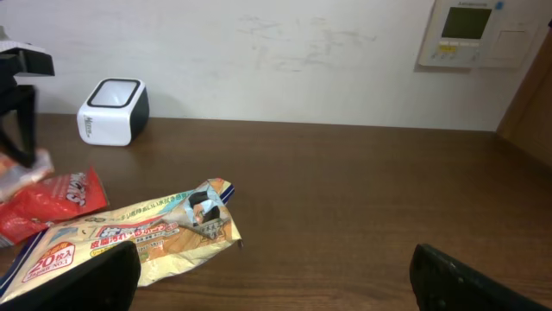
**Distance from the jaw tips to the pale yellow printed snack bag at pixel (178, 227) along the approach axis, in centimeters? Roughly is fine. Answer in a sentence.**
The remaining forward travel before the fingers are even with the pale yellow printed snack bag at pixel (178, 227) is 14 cm.

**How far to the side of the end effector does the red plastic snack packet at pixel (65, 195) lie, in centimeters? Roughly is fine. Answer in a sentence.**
The lateral offset of the red plastic snack packet at pixel (65, 195) from the gripper fingertips is 23 cm left.

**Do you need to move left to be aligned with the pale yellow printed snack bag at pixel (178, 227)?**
yep

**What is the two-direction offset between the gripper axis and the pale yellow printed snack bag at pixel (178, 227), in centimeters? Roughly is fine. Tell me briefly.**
Go 9 cm left and 10 cm down.

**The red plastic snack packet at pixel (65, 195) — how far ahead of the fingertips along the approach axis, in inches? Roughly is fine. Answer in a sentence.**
Looking down the gripper's axis, the fingertips are behind the red plastic snack packet at pixel (65, 195) by 7 in.

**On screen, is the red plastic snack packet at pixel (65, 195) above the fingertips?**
Yep.

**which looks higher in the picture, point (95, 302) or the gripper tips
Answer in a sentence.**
The gripper tips are higher in the picture.

